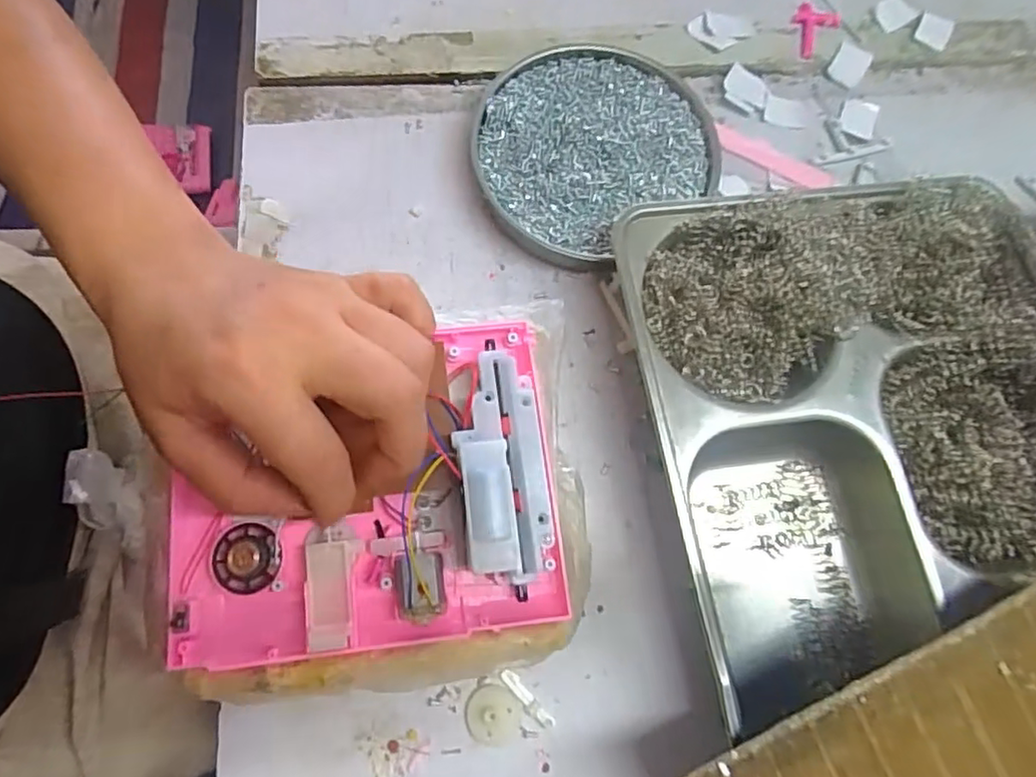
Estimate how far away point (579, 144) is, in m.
0.341
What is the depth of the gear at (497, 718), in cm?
27.4
